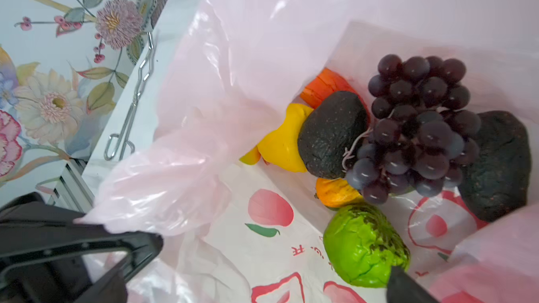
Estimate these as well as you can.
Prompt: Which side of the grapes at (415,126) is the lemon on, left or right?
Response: left

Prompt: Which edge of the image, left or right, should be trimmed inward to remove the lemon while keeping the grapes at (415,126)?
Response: left

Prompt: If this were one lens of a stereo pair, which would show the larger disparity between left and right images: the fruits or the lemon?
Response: the fruits

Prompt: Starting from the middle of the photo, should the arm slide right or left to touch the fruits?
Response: right

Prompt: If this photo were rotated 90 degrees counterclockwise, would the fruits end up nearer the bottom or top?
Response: top

